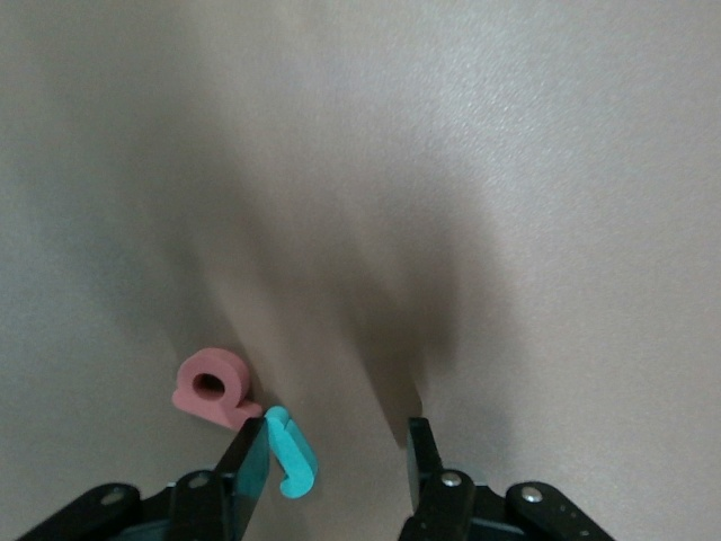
Q1. what depth is the point at 426,304 at
1: 0.08 meters
2: 0.15 meters
3: 0.05 meters
A1. 2

Q2. Find the depth of the point at 343,523.
1: 0.08 meters
2: 0.17 meters
A2. 2

Q3. Let me know the depth of the point at 543,369.
1: 0.23 meters
2: 0.10 meters
3: 0.06 meters
4: 0.15 meters
A3. 4

